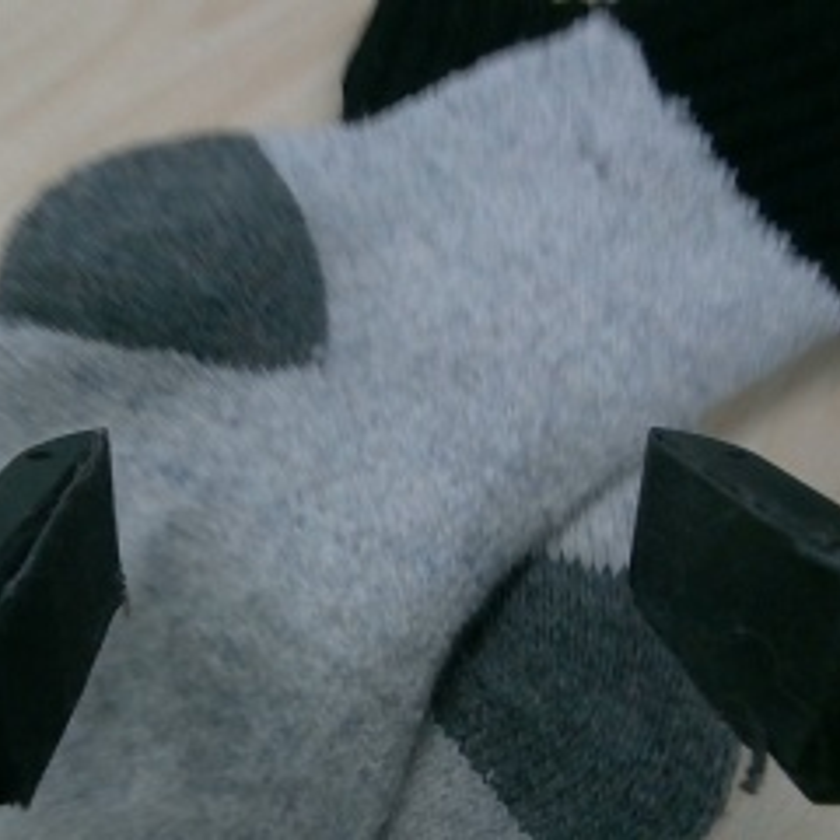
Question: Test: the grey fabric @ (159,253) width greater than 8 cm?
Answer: no

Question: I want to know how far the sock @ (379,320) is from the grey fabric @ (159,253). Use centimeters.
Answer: 4.0 cm

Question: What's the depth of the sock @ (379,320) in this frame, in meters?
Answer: 0.136 m

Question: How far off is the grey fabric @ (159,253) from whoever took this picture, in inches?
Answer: 5.1 in

